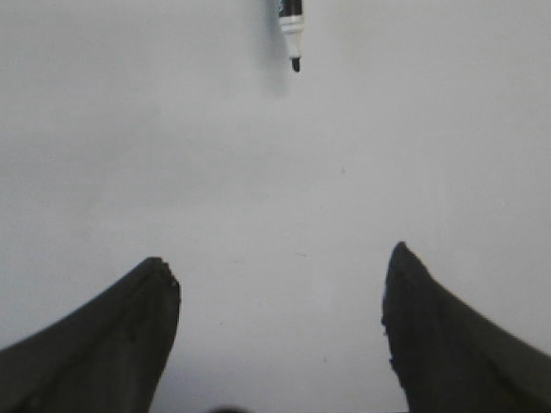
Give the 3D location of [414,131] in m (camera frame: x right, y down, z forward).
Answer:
(0.094, -0.051, 0.308)

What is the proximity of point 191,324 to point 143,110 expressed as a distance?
16.8 centimetres

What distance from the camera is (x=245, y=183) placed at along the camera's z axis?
1.052ft

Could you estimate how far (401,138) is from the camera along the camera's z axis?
12.21 inches

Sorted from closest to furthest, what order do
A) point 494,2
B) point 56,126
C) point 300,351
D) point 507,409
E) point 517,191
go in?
point 507,409 < point 494,2 < point 56,126 < point 517,191 < point 300,351

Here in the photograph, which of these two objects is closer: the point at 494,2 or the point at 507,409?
the point at 507,409

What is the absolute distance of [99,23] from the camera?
0.906ft

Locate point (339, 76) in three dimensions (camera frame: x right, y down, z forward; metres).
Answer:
(0.041, -0.083, 0.292)

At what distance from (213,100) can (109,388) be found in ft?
0.761

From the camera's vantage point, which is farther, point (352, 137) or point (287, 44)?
point (352, 137)

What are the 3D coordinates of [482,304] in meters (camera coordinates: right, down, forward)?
(0.163, 0.077, 0.366)

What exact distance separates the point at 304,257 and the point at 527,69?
196 millimetres

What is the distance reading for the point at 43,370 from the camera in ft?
0.234

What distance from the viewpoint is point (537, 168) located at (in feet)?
1.054

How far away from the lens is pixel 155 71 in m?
0.288

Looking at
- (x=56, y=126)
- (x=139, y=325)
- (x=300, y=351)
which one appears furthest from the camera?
(x=300, y=351)

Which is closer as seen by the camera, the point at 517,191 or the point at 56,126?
the point at 56,126

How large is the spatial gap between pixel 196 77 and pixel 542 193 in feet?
0.831

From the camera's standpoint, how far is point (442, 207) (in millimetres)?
332

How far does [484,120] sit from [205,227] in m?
0.205

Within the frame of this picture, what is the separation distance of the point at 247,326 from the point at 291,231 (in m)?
0.089

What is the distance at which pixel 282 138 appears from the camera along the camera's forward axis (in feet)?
1.010

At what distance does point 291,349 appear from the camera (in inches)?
14.93
